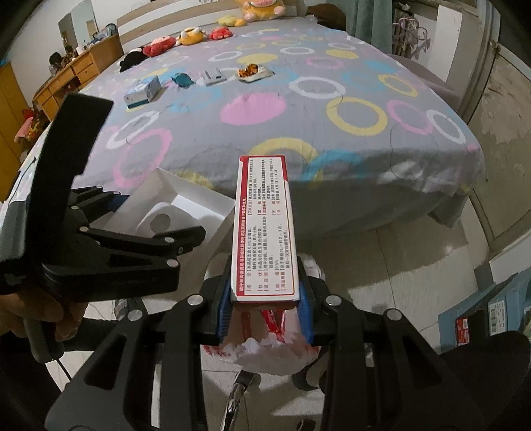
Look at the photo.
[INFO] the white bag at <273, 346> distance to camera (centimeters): 33
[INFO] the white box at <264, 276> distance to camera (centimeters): 9
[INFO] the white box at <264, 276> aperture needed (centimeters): 3
